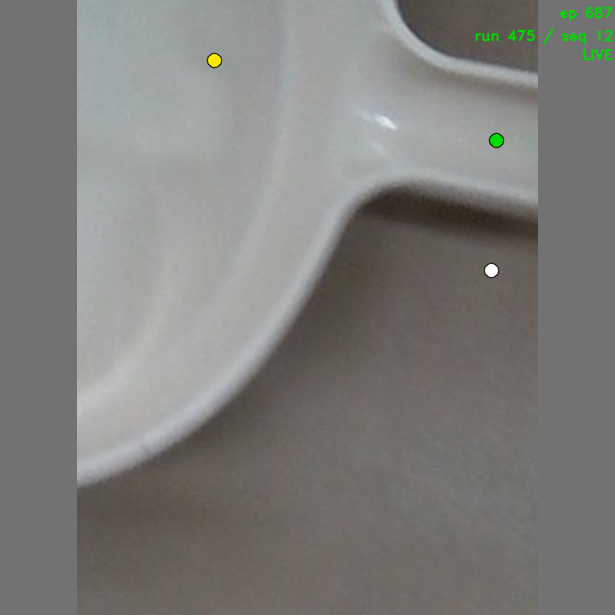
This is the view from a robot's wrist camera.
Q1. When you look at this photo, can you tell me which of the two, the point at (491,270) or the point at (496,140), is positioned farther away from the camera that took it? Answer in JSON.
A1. {"value": "point at (491,270)"}

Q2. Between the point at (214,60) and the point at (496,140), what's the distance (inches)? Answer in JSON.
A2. {"value_in": 3.4}

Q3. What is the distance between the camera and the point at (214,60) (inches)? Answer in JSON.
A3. {"value_in": 10.8}

